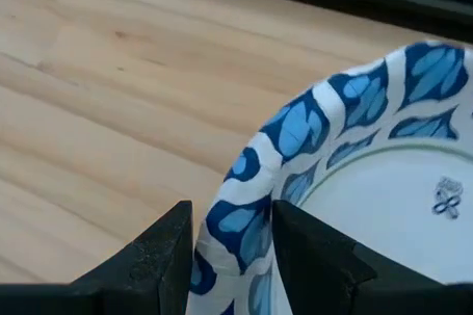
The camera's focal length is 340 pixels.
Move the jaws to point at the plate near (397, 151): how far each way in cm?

7.2cm right, then 0.7cm up

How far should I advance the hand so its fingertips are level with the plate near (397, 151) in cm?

3.9cm

